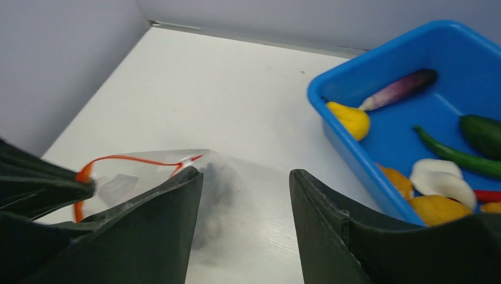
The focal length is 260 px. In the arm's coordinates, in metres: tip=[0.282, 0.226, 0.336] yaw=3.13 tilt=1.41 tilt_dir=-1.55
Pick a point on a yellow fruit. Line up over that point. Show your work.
Yellow fruit: pixel (354, 118)
Spot straight below the gripper: (281, 249)
Offset right in the picture ≈ 0.146 m
Offset up in the picture ≈ 0.205 m
Picture right, in the arm's axes = (cos(yaw), sin(yaw)) = (cos(3.13), sin(3.13)) = (-1.000, 0.012)
Picture up, in the arm's axes = (-sin(yaw), cos(yaw)) = (-0.012, -1.000)
Move = offset right × picture right + offset up × picture up = 0.146 × (-1.000, 0.012) + 0.205 × (-0.012, -1.000) = (-0.148, -0.203) m
Target = tip + move = (0.282, 0.226) + (-0.148, -0.203) = (0.134, 0.023) m
Length of the move = √((-0.148)² + (-0.203)²) = 0.251 m
Lined up already (within 0.02 m)? 0.251 ≥ 0.02, so no
